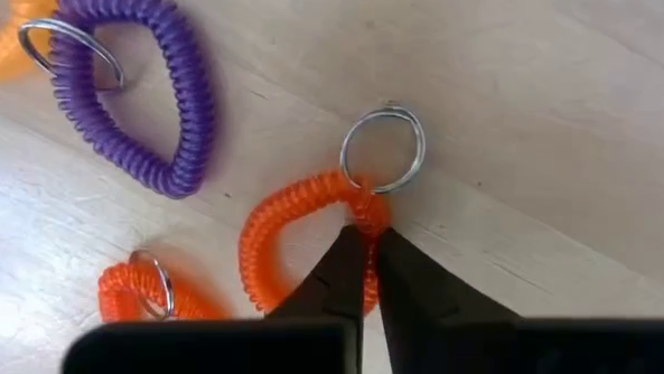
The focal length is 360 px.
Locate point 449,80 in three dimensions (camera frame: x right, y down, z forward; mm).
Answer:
(27, -24, 81)

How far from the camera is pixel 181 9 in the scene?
0.267 ft

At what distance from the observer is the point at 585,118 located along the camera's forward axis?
8.1cm

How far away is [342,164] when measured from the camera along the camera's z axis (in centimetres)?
9.0

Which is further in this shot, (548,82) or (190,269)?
(190,269)

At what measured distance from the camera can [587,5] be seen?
72mm

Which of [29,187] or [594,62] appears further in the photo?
[29,187]

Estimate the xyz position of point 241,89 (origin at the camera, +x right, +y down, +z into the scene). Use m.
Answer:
(-0.021, -0.023, 0.086)

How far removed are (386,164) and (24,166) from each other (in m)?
0.100

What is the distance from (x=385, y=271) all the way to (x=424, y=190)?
0.075 ft

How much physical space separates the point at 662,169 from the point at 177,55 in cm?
11.6

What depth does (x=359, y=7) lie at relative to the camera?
77mm

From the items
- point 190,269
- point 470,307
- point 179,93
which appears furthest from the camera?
point 190,269

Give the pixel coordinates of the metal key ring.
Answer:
[385,150]

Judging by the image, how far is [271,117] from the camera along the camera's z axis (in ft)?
0.287

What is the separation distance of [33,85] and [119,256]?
0.051 metres

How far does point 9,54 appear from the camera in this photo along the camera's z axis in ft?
0.293

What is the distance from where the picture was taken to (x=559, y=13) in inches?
2.90
